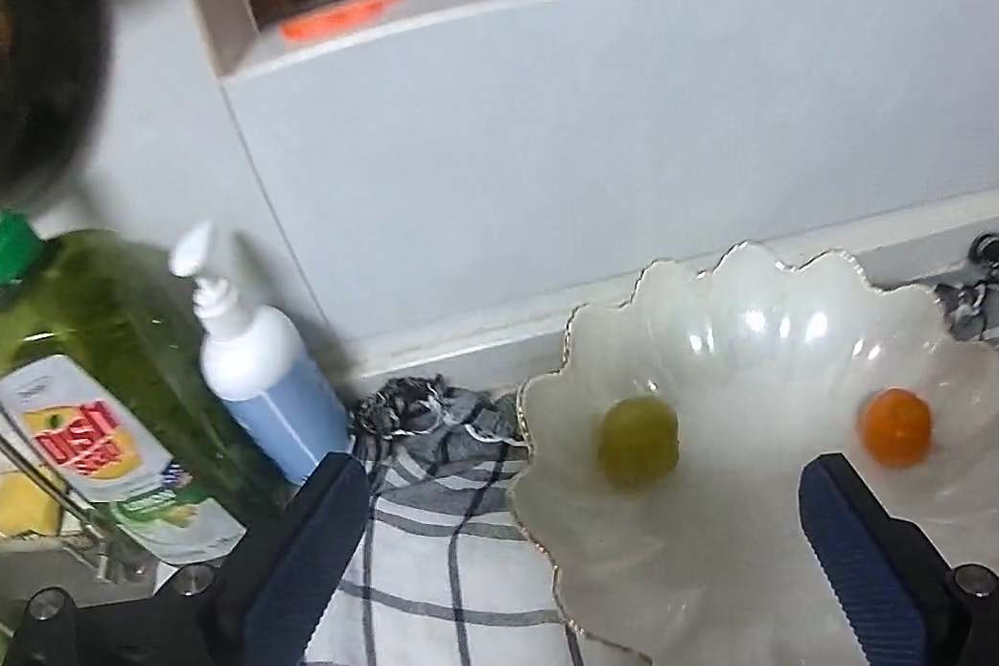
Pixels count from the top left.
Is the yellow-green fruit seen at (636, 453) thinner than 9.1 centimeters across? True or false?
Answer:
true
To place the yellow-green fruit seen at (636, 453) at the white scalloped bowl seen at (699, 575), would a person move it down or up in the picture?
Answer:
down
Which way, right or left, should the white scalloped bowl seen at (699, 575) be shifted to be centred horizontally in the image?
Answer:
left
